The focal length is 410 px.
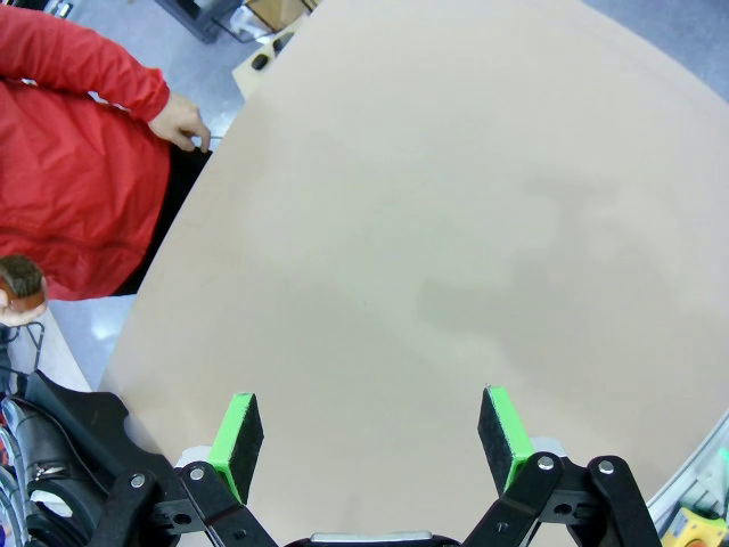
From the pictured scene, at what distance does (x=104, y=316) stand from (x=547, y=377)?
218.2 centimetres

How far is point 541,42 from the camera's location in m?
0.325

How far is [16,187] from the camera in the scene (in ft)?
1.426

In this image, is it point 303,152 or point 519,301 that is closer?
point 519,301

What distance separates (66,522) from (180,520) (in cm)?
49.8

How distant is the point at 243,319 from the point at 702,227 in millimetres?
464

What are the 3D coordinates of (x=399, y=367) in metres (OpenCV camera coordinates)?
(0.031, 0.079, 0.373)

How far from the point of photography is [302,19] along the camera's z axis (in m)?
1.187

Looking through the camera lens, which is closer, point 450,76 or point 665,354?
point 665,354

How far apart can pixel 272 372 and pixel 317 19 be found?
39.9cm

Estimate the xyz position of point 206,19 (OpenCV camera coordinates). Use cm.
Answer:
(-71.6, -118.0, 151.5)

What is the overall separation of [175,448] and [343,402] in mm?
263

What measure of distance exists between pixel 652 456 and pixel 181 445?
1.746 feet

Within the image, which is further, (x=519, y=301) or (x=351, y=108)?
(x=351, y=108)

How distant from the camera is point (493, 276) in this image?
34.4 centimetres

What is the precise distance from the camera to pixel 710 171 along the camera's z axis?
0.269m

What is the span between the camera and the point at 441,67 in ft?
1.184

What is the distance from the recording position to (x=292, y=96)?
41.9cm

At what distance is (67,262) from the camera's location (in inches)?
22.33

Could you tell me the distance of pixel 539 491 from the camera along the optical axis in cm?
7.9

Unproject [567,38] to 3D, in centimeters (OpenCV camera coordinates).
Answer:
(19.4, -23.3, 31.5)

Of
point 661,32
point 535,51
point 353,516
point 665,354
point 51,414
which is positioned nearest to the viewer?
point 665,354

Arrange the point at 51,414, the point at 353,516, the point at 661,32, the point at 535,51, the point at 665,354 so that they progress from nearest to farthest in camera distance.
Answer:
the point at 665,354, the point at 535,51, the point at 353,516, the point at 51,414, the point at 661,32
